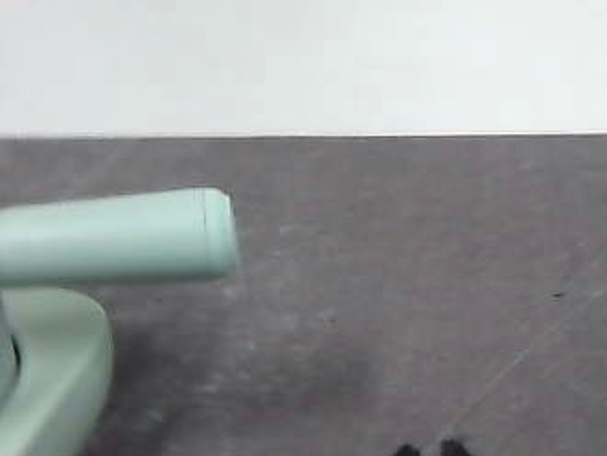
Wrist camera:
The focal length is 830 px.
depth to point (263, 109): 74.2 centimeters
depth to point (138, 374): 41.5 centimeters
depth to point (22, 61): 76.3 centimeters
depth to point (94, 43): 74.6 centimeters
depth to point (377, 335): 42.7 centimeters
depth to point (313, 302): 46.6 centimeters
